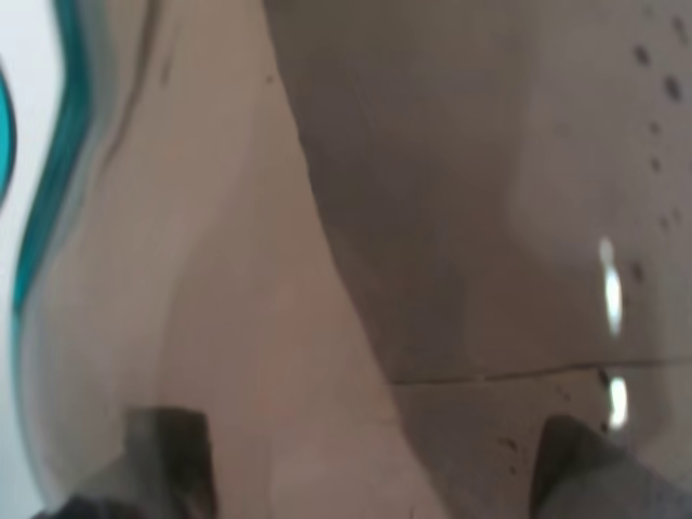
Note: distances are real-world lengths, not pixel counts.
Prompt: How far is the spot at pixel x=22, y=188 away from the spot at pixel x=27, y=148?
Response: roughly 1.5 cm

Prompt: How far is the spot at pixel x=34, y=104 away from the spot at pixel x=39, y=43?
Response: roughly 2.3 cm

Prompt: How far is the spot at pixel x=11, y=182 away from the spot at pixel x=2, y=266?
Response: roughly 3.2 cm

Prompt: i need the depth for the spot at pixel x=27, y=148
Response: roughly 24.1 cm

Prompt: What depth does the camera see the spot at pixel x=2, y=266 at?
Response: roughly 24.6 cm

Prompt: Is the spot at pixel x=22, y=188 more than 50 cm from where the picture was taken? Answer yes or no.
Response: no

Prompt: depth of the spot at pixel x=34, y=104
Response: roughly 24.2 cm

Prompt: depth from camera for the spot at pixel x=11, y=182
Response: roughly 24.2 cm

